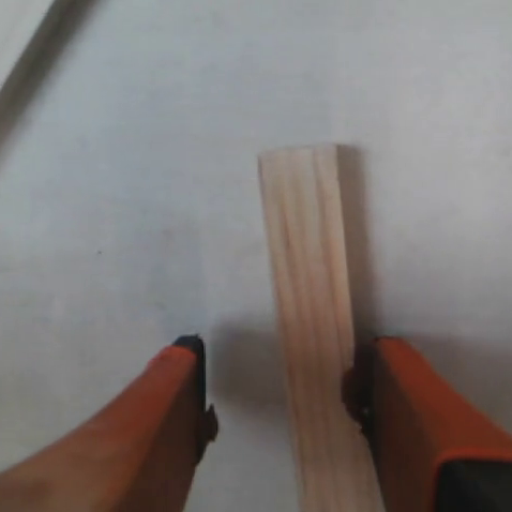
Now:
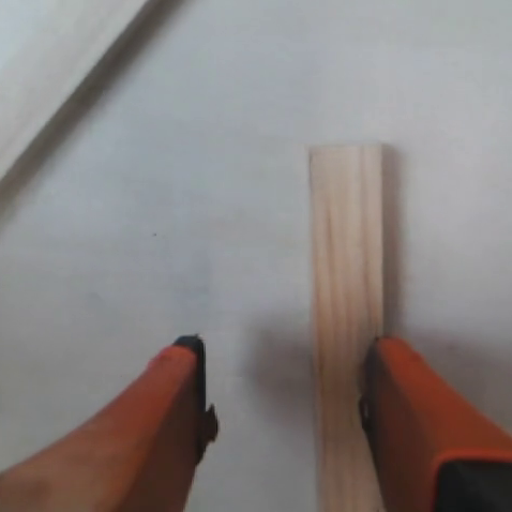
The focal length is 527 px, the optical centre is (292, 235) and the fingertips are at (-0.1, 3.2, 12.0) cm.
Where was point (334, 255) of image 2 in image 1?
[295, 262]
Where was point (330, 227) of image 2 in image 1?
[288, 234]
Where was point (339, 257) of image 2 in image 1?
[300, 264]
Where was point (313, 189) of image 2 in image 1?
[265, 196]
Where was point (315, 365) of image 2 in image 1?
[284, 370]
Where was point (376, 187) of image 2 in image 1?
[330, 192]
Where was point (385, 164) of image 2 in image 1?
[341, 167]
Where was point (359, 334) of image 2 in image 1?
[328, 337]
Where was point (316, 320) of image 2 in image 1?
[281, 326]
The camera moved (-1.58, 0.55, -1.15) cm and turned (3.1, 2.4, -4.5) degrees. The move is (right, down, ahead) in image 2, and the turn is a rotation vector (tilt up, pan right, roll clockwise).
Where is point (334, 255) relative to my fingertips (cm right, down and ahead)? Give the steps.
Match in image 1: (295, 262)
Lens distortion: small
Without the rotation = (295, 262) rotated by (-3.1, -2.4, 4.5) degrees = (270, 290)
Disparity in x = 270 − 334 = -64 px
Pixels from centre = 270 − 292 = -22 px
Depth = (focal length × move right − pixels from centre × move ahead) ÷ disparity = (527 × (-1.58) − (-22) × (-1.15)) ÷ (-64) = (-832.66 − 25.3) ÷ (-64) = -857.96 ÷ (-64) = 13.4 cm
Right of the camera = (x − centre x) × depth ÷ focal length = (334 − 292) × 13.4 ÷ 527 = 1.1 cm
Down from the camera = (y − centre y) × depth ÷ focal length = (255 − 235) × 13.4 ÷ 527 = 0.5 cm
Offset = (right, down, depth) − fingertips = (1.1, 0.5, 13.4) − (-0.1, 3.2, 12.0) = (1.2, -2.7, 1.4) cm
Between the fingers? no
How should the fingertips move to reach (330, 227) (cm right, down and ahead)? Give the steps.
Match in image 1: (288, 234)
Lens distortion: small
Without the rotation = (288, 234) rotated by (-3.1, -2.4, 4.5) degrees = (265, 261)
Disparity in x = 265 − 330 = -65 px
Pixels from centre = 265 − 292 = -27 px
Depth = (focal length × move right − pixels from centre × move ahead) ÷ disparity = (527 × (-1.58) − (-27) × (-1.15)) ÷ (-65) = (-832.66 − 31.05) ÷ (-65) = -863.71 ÷ (-65) = 13.3 cm
Right of the camera = (x − centre x) × depth ÷ focal length = (330 − 292) × 13.3 ÷ 527 = 1.0 cm
Down from the camera = (y − centre y) × depth ÷ focal length = (227 − 235) × 13.3 ÷ 527 = -0.2 cm
Offset = (right, down, depth) − fingertips = (1.0, -0.2, 13.3) − (-0.1, 3.2, 12.0) = (1.1, -3.4, 1.3) cm
Between the fingers? no
